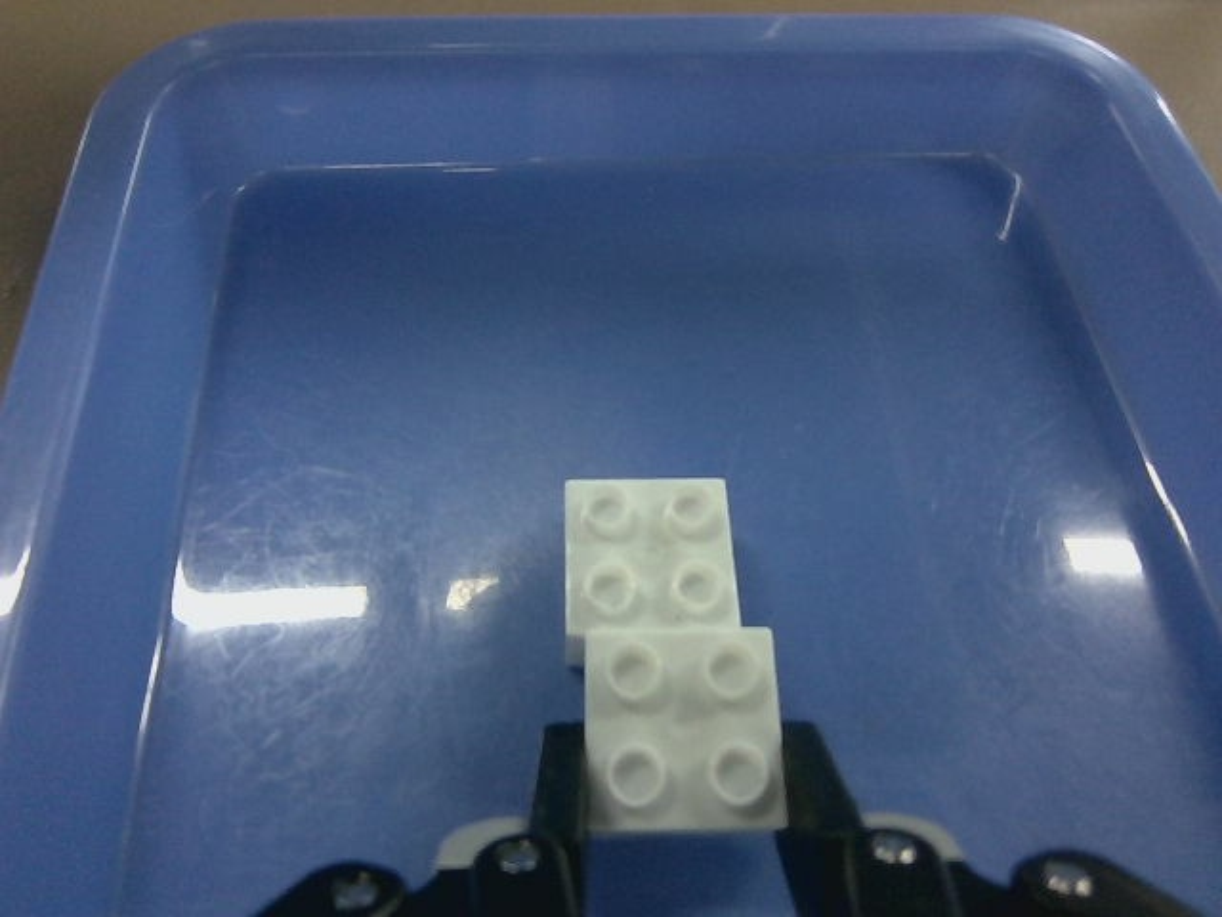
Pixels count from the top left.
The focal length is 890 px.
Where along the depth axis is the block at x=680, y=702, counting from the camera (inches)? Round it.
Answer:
~6in
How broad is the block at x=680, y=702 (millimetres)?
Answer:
~31mm
